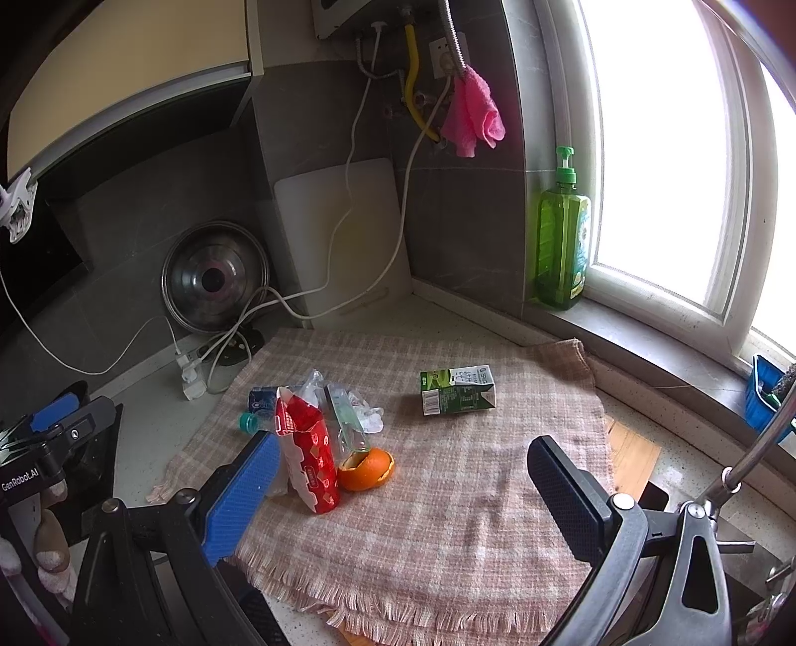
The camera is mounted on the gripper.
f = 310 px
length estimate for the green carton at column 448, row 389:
10.3 centimetres
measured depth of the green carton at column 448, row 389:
42.3 centimetres
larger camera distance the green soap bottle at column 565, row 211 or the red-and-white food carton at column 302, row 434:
the green soap bottle
